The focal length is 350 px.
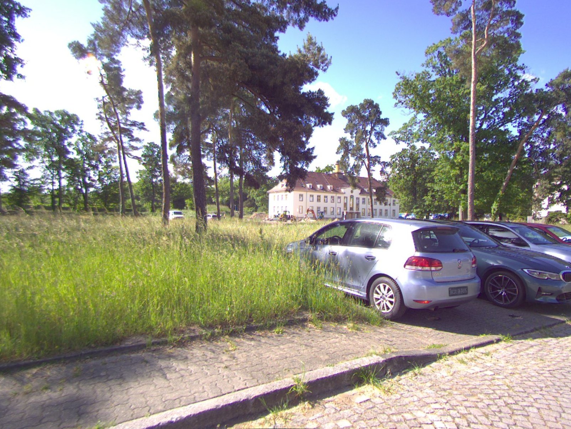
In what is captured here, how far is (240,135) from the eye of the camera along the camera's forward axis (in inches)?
341

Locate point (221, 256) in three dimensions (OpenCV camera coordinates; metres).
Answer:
(-0.99, 0.63, 5.45)

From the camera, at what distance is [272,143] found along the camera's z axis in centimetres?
1161

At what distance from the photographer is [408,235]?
5185 millimetres

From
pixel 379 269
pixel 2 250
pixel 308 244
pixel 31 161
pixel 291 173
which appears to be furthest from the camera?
pixel 31 161

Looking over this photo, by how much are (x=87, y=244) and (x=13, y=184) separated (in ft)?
305

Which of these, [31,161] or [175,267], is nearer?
[175,267]

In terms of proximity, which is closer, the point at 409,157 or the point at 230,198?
the point at 230,198

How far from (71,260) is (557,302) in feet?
26.3

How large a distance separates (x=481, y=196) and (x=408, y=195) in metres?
28.3

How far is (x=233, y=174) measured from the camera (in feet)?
46.5

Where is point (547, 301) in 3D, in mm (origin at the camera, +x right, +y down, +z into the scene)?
(4875, 1545, 6570)

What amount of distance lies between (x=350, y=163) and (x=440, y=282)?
195ft

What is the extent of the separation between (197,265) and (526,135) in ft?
179

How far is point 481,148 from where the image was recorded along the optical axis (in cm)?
5263

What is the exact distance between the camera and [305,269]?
5647mm

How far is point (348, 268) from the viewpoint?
594cm

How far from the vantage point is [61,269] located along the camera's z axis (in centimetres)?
391

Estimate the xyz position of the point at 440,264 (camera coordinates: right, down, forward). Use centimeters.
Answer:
(224, 68, 509)

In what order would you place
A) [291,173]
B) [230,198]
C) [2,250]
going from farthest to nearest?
[230,198], [291,173], [2,250]

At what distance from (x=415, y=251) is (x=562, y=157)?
171 ft

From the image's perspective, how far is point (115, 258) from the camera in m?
4.77

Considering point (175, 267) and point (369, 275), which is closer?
point (175, 267)
